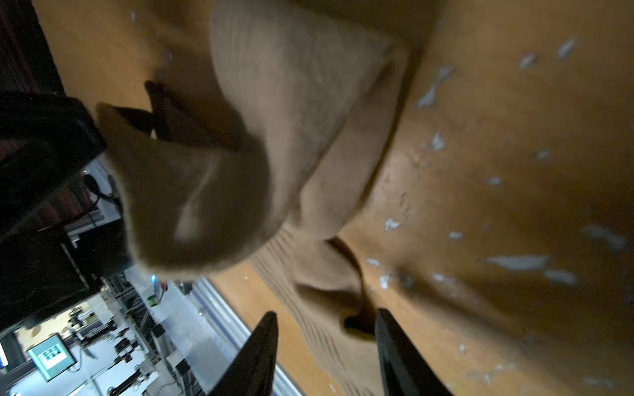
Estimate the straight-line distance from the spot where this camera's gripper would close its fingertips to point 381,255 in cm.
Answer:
3.9

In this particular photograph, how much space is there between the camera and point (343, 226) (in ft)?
0.350

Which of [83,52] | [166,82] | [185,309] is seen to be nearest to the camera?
[166,82]

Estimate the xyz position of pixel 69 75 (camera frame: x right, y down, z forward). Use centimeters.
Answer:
(-33.4, -15.2, 29.7)

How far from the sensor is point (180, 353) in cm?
62.6

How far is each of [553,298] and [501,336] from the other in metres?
0.023

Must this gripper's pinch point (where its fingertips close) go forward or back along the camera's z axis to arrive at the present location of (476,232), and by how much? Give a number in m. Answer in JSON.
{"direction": "back", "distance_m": 0.021}

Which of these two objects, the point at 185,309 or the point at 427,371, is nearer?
the point at 427,371

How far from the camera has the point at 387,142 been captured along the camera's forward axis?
8.0 centimetres

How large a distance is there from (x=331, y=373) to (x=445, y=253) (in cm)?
12.8

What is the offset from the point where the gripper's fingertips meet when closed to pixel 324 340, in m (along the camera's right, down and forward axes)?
(0.004, 0.034, 0.046)

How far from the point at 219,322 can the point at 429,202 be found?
0.304 metres

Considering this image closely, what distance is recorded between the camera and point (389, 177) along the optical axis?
85mm

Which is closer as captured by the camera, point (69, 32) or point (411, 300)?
point (411, 300)

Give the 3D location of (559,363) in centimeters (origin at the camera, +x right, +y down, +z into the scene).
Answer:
(8.0, 5.1, 7.3)

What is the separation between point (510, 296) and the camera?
0.245 feet

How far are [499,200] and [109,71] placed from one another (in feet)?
1.014

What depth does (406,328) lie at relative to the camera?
10.7cm

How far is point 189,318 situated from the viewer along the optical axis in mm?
384

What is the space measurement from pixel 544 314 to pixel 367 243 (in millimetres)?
61

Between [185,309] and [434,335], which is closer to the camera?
[434,335]

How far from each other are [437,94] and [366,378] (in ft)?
0.477

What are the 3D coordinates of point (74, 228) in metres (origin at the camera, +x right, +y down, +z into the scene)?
(-0.284, 0.034, 0.257)

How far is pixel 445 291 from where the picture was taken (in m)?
0.087

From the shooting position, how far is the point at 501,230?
0.069m

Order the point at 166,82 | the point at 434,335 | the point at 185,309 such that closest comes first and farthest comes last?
1. the point at 434,335
2. the point at 166,82
3. the point at 185,309

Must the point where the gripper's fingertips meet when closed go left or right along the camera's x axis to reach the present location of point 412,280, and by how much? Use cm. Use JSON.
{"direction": "right", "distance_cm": 4.0}
